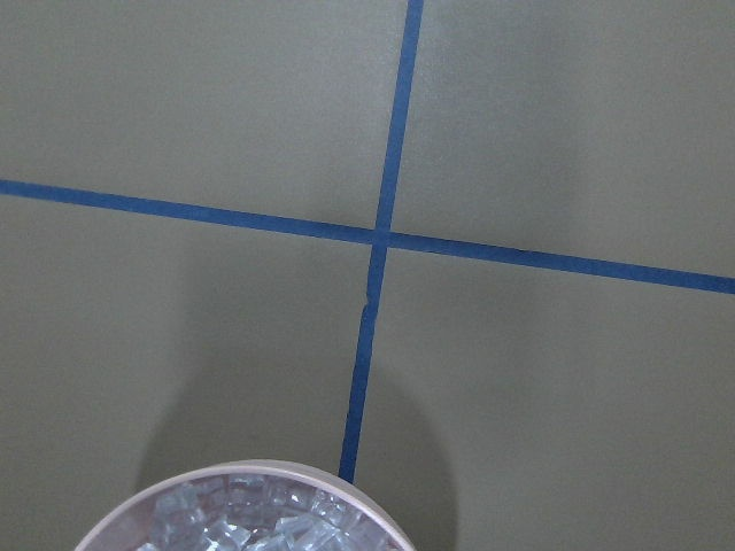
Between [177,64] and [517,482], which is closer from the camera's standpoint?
[517,482]

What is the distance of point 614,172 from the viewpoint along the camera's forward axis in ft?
1.128

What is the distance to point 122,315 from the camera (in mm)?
352

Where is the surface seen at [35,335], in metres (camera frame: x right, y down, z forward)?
(-0.222, 0.041, 0.353)

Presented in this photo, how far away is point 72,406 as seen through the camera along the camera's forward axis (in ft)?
1.146

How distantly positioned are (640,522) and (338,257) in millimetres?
253

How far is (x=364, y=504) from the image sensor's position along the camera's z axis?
245 millimetres

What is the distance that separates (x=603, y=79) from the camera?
1.141ft

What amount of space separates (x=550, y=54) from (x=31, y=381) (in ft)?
1.333

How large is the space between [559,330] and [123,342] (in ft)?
0.933

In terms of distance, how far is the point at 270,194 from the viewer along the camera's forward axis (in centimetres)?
35.2

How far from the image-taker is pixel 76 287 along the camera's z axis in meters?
0.354

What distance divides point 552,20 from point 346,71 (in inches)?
5.56

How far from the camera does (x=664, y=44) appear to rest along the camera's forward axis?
34.8 centimetres

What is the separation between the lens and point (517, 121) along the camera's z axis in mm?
348

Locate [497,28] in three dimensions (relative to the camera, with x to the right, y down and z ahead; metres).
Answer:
(0.086, -0.163, 0.353)

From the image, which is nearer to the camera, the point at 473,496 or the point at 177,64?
the point at 473,496

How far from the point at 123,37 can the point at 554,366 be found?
36.3 cm

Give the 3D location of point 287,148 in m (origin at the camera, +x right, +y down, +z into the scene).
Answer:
(-0.054, -0.083, 0.354)

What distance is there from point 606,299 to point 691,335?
0.189 feet
